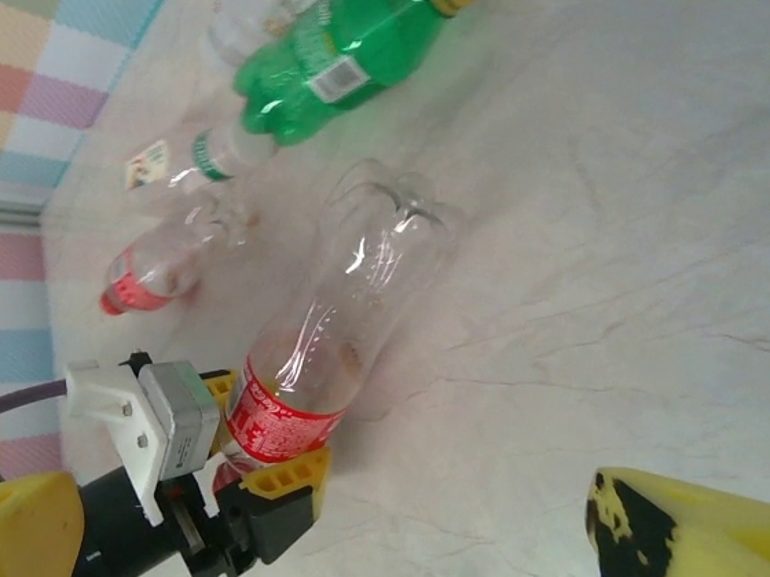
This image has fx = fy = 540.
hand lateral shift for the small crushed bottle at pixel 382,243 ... 0.023 m to the right.
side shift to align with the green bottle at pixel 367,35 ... 0.020 m to the right.
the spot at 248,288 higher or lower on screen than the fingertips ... Higher.
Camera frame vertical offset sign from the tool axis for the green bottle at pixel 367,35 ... Up.
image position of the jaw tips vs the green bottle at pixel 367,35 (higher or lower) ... Lower.
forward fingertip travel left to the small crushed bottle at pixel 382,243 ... 0.145 m.
